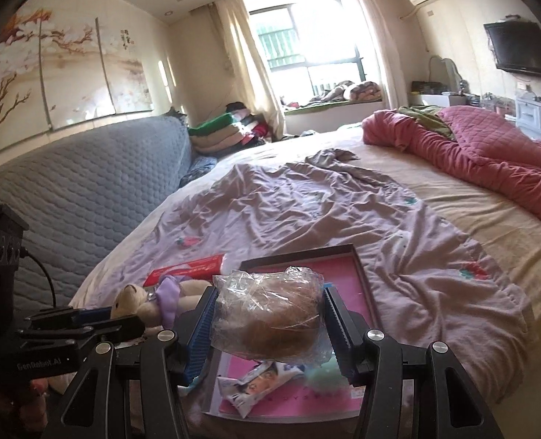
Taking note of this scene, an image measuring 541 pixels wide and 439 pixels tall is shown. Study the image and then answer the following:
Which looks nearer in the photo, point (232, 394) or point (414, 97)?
point (232, 394)

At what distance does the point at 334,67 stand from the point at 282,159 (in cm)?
288.8

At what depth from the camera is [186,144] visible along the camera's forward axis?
69.09 inches

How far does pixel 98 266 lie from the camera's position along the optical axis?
2.175ft

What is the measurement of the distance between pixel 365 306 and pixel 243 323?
10.85 inches

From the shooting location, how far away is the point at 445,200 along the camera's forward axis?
49.6 centimetres

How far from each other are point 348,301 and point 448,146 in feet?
2.532

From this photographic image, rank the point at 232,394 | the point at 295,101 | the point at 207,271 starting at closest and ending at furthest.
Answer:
1. the point at 232,394
2. the point at 207,271
3. the point at 295,101

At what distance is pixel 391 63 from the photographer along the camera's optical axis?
7.039ft

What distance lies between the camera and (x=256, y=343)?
0.094m

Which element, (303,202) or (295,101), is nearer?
(303,202)

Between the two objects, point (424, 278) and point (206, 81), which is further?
point (206, 81)

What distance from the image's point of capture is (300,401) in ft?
0.673

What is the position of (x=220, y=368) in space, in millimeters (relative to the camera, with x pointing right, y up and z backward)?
(-71, -204, -258)

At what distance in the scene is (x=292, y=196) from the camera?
2.433 ft

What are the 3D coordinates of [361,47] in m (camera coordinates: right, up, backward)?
(1.405, 2.733, -2.588)

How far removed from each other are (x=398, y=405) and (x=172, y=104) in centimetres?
266.5

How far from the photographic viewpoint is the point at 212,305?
0.101 meters

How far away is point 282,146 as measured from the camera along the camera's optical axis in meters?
1.608

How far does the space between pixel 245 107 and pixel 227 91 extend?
0.337 m

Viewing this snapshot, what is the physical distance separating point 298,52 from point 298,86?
59.9cm

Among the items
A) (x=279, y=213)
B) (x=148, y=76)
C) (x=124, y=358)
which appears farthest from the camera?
(x=148, y=76)

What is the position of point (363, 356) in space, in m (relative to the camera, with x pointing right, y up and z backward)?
(0.034, -0.049, -0.066)
